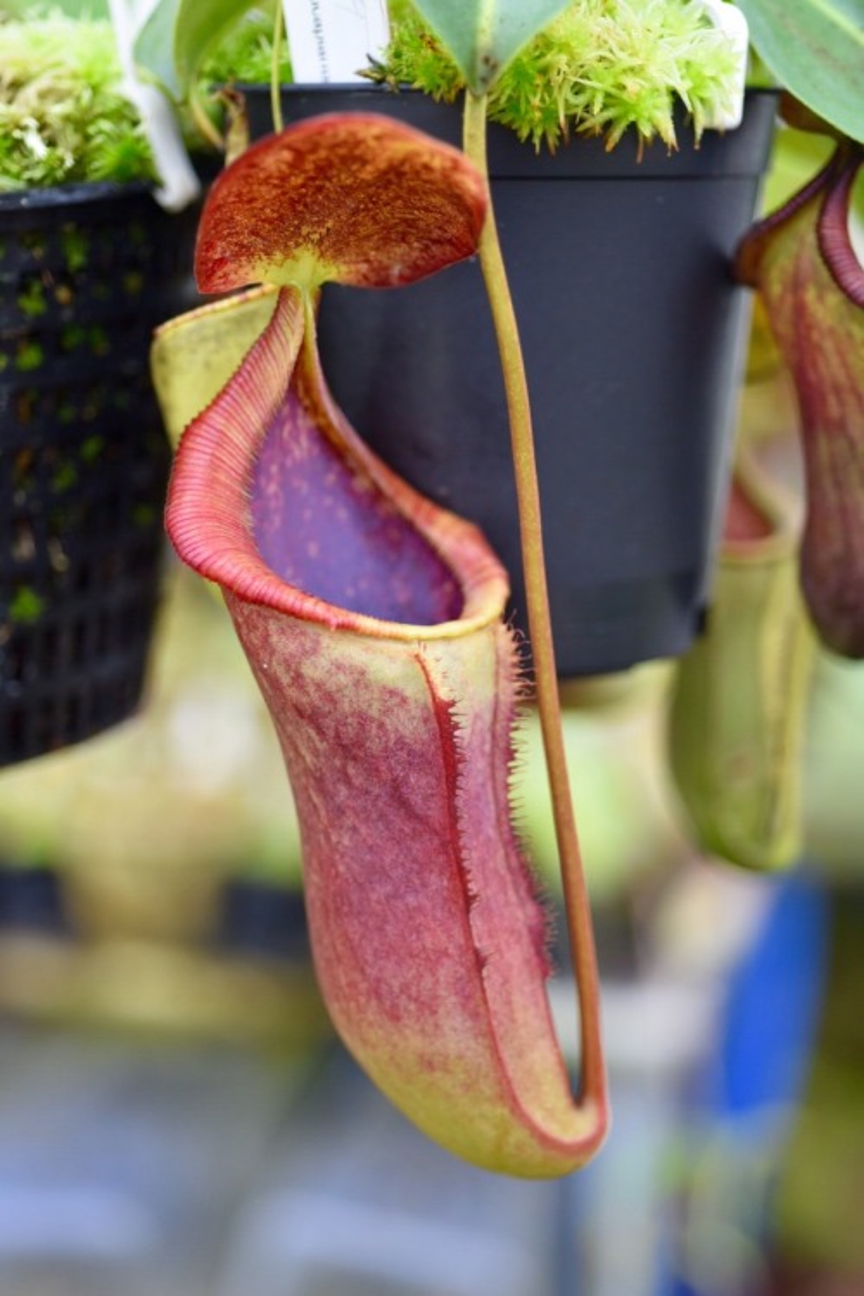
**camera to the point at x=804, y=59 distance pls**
378 millimetres

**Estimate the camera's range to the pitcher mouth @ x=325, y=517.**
390 millimetres

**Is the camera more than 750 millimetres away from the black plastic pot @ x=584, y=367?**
Nope

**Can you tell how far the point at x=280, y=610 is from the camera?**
342 millimetres

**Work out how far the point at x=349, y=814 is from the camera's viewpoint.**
364 millimetres

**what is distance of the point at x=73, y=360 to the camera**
429 millimetres

